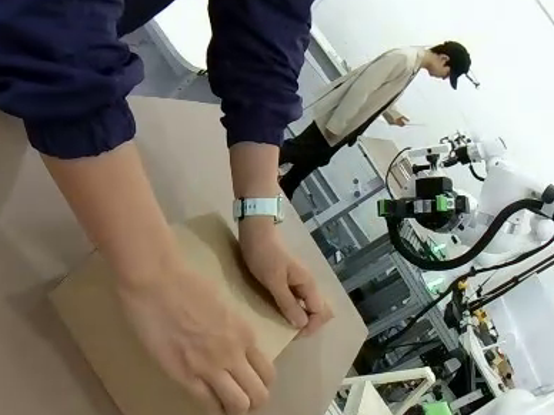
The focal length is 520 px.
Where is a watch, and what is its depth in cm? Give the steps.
Position in the image: (256, 208)
Opposite edges: (233, 208), (281, 208)
Size in the image = 281 − 233 = 48 px
Real size ≈ 6.1 cm
Distance = focal length × real size ÷ size in the image = 520 × 6.1 ÷ 48 = 66.1 cm
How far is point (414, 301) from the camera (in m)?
2.536
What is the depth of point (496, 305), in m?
2.716
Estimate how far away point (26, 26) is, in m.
0.306
